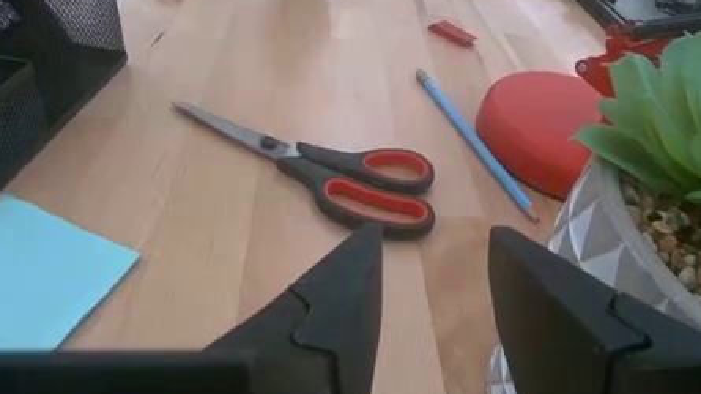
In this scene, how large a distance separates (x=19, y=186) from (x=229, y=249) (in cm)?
12.2

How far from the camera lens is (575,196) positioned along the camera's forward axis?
15.3cm

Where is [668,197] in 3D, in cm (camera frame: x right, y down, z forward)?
(9.2, 0.0, 13.8)

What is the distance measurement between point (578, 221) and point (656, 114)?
0.037m

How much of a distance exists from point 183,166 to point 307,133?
85mm

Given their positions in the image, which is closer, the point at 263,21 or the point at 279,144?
the point at 279,144

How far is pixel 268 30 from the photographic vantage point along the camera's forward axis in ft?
1.525

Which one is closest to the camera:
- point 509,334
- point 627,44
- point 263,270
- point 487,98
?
point 509,334

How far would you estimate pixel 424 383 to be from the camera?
0.220 m

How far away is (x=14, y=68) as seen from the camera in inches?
11.23

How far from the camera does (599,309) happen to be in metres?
0.066

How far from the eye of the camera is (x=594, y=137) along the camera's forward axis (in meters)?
0.143

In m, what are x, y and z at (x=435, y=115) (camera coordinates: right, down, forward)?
(0.067, -0.064, 0.388)

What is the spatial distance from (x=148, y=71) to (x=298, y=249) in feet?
0.694

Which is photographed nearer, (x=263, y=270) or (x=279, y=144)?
(x=263, y=270)

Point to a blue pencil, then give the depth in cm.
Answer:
(473, 139), 36.1 cm

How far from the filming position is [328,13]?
51.3 cm

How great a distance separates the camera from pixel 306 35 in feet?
1.538
